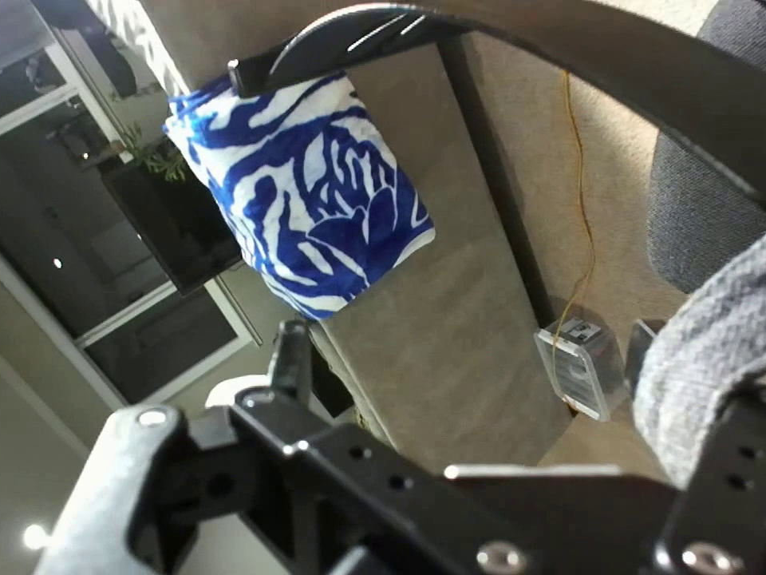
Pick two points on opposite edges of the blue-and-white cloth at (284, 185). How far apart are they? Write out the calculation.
Actual size ≈ 42.2 cm
Edge pixels: (227, 221), (377, 130)
Size in pixels = sqrt((377 - 227)^2 + (221 - 130)^2) = 175 px
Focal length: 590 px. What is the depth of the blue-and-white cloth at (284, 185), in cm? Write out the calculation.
Depth = focal length * actual size / size in pixels = 590 * 42.2 / 175 = 142.3 cm
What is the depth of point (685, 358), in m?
0.133
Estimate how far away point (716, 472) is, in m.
0.088
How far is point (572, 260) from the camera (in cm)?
183.2
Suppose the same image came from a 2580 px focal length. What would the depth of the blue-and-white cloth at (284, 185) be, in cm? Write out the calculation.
Depth = focal length * actual size / size in pixels = 2580 * 42.2 / 175 = 622.1 cm
